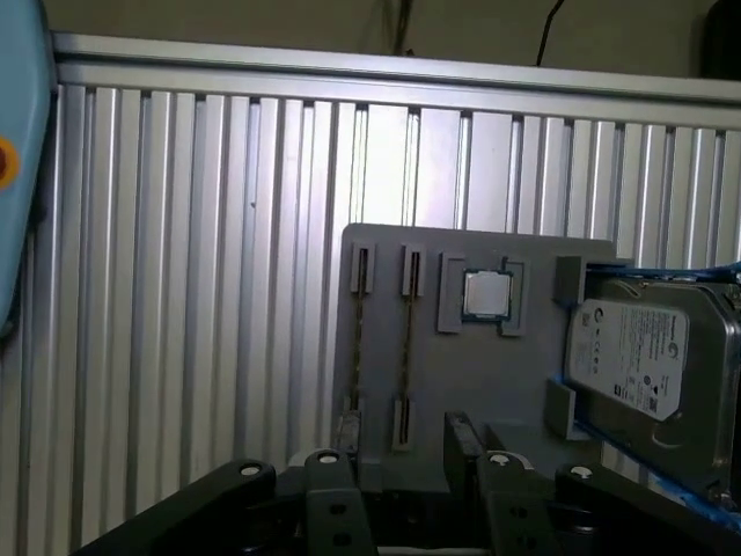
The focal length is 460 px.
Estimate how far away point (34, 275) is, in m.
0.335
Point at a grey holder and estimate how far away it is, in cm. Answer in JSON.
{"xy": [463, 371], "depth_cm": 34.0}
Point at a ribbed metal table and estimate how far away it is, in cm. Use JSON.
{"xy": [175, 291], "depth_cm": 33.9}
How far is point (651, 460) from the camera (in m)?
0.241
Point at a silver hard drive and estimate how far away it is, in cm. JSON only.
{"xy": [648, 365], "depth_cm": 24.7}
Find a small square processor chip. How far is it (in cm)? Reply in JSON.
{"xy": [486, 295], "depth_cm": 32.7}
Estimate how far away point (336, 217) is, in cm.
34.1
